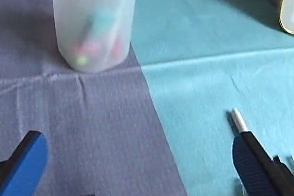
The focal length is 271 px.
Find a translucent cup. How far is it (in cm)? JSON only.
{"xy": [94, 13], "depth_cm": 20.9}
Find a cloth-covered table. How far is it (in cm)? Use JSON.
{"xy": [187, 40], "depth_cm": 29.9}
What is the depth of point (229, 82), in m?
0.258
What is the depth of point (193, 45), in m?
0.294
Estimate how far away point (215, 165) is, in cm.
18.9
